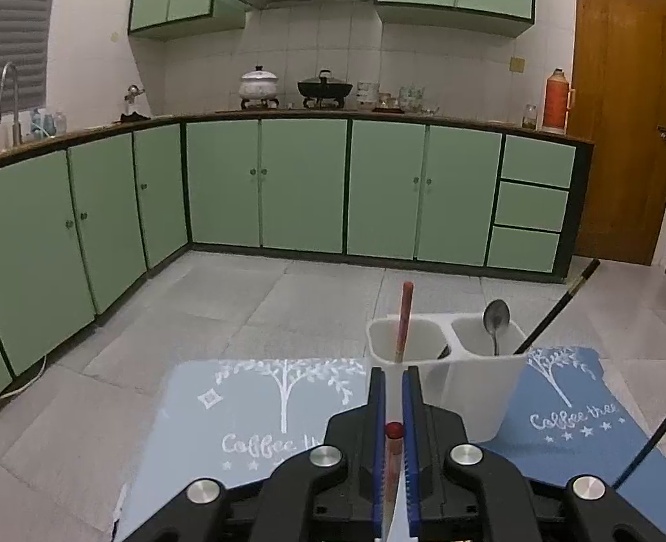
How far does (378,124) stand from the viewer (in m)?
1.773

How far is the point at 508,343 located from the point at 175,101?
110.56 inches

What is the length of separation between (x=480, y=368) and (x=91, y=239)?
62.16 inches

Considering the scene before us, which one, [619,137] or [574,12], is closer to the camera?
[574,12]

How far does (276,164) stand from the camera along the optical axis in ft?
6.459

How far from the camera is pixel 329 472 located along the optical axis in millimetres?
74

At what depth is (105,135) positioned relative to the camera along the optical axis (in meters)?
1.401

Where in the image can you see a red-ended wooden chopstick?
(390, 483)

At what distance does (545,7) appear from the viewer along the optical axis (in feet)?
5.689

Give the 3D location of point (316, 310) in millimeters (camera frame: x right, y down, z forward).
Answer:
(-69, 164, 1660)

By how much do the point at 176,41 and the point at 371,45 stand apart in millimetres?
1403

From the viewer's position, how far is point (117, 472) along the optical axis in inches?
33.62

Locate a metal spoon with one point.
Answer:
(495,325)

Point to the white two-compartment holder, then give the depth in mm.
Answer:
(475, 386), 334 mm

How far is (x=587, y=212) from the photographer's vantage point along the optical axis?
2.184 m

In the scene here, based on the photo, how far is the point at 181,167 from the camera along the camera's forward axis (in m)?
2.070

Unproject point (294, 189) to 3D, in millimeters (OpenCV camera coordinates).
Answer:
(-204, -415, 2003)

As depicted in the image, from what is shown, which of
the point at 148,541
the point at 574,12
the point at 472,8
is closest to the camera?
the point at 148,541

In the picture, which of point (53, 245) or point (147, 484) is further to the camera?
point (53, 245)

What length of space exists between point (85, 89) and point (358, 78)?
1.643 metres

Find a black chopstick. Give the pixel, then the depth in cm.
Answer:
[559,305], 31.1 cm
